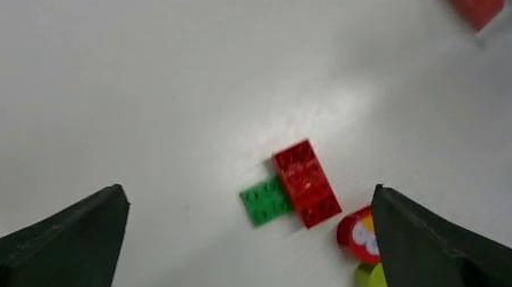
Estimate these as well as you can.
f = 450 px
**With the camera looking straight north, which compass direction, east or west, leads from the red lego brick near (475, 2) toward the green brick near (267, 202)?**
West

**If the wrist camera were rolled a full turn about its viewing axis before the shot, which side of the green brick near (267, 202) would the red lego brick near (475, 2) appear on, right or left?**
Right

